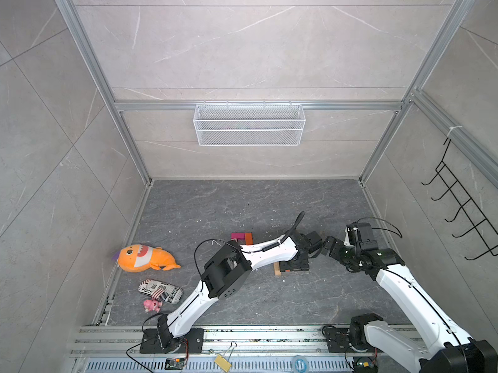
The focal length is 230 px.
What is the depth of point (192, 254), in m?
0.969
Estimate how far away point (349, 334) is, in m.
0.737
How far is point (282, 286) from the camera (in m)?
0.871
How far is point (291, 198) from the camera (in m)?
1.153
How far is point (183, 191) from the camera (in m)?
1.174
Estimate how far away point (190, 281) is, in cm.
88.2
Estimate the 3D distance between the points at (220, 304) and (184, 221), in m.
0.413
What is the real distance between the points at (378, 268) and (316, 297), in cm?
36.7
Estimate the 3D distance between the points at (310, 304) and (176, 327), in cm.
47.7
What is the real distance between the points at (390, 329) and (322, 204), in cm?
62.2
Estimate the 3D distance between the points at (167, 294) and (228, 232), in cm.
34.9
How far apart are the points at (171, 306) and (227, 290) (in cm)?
40.0
